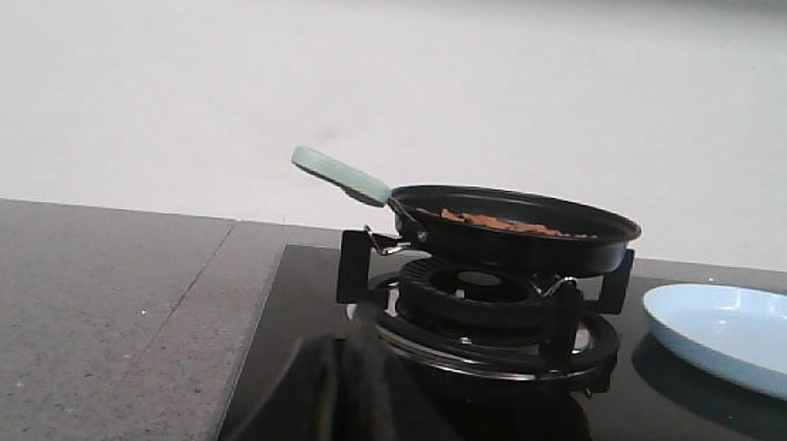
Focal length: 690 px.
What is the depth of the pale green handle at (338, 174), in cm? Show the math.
True size: about 6.5 cm
Opposite edges: (293, 152), (388, 200)
Size in pixels = sqrt((388 - 293)^2 + (200 - 152)^2) = 106 px
Distance from the camera = focal length * true size / size in pixels = 690 * 6.5 / 106 = 42.3 cm
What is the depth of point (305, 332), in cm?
45.6
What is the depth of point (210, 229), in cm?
70.9
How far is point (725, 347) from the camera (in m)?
0.485
